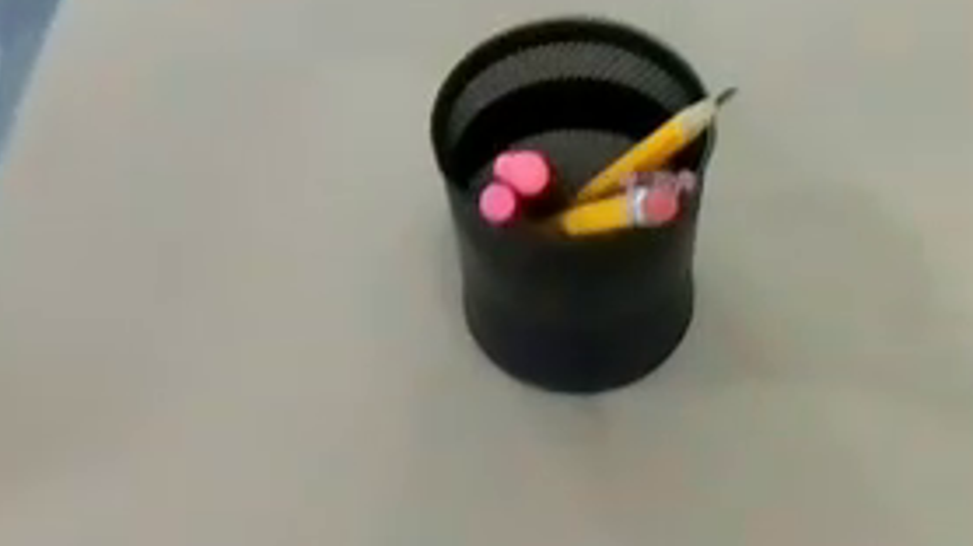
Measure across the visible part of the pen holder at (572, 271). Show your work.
Actual size ≈ 12.0 cm
Edges: (572, 19), (572, 386)
Size in the image = 386 - 19 = 367 px
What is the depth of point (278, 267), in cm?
46.5
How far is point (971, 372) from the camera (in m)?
0.43
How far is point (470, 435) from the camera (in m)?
0.43
